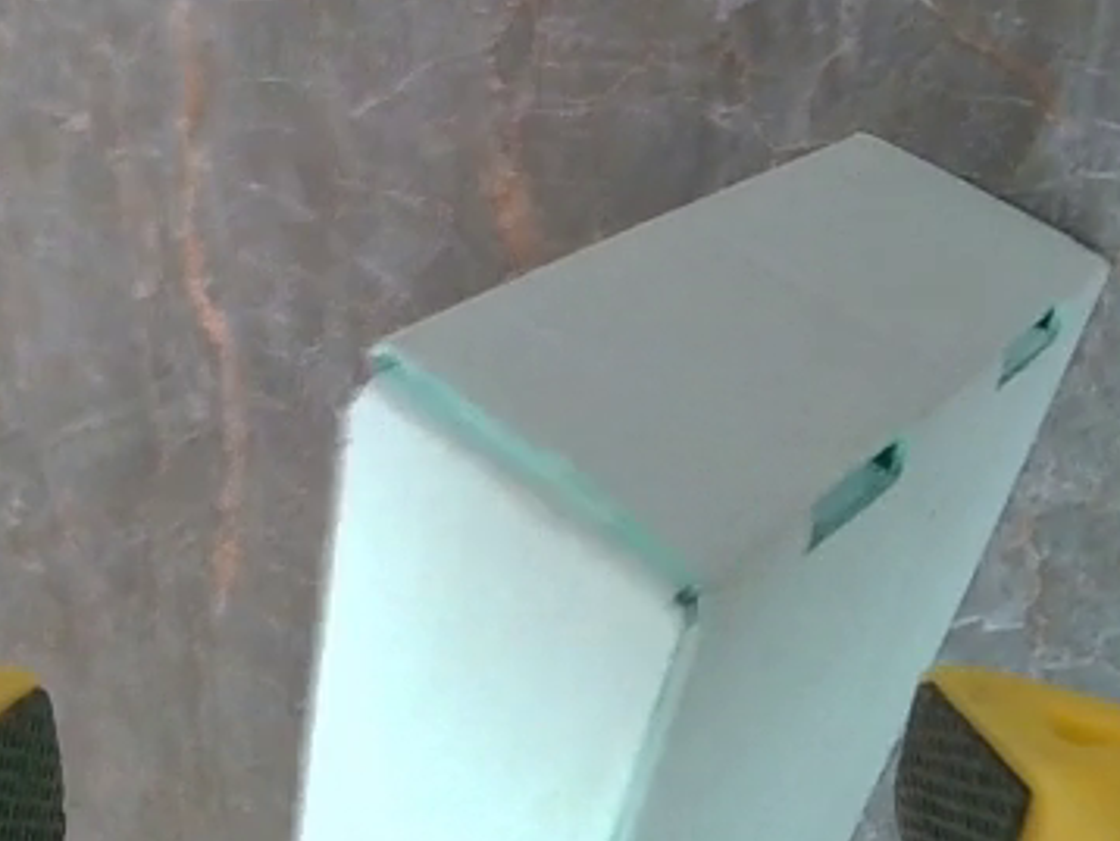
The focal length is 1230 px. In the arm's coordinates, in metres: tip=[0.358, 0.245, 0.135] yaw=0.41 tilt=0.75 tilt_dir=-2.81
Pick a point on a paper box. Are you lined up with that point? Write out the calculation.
Paper box: at (671, 498)
Going straight down, the gripper lands at: (616, 612)
Gap right in the image: about 0.000 m
Gap up in the image: about 0.008 m
Image right, in the arm's axes = (cos(yaw), sin(yaw)) = (cos(0.41), sin(0.41)) = (0.917, 0.399)
Image up, in the arm's axes = (-sin(yaw), cos(yaw)) = (-0.399, 0.917)
Move = gap right * image right + gap up * image up = 0.000 * (0.917, 0.399) + 0.008 * (-0.399, 0.917) = (-0.003, 0.007) m
Goal = tip + move = (0.358, 0.245) + (-0.003, 0.007) = (0.355, 0.252) m
Length of the move = sqrt((-0.003)^2 + 0.007^2) = 0.008 m
Lined up (within 0.02 m)? 0.008 < 0.02, so yes
